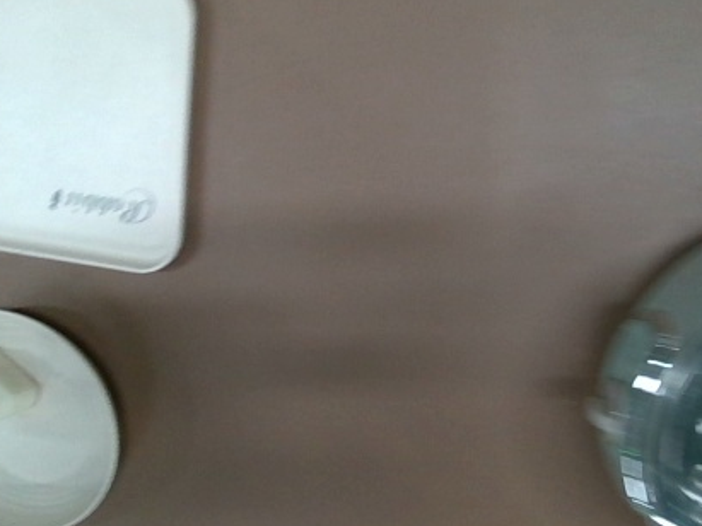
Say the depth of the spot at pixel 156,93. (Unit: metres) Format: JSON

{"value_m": 0.510}

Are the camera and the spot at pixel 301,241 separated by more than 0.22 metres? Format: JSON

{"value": true}

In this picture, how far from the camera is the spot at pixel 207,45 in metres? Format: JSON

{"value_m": 0.501}

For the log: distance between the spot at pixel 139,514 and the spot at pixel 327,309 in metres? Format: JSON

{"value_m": 0.256}

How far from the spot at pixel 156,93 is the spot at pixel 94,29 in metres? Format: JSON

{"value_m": 0.064}

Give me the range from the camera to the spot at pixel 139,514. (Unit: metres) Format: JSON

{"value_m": 0.574}

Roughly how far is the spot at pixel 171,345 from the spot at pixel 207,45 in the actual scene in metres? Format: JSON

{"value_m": 0.231}

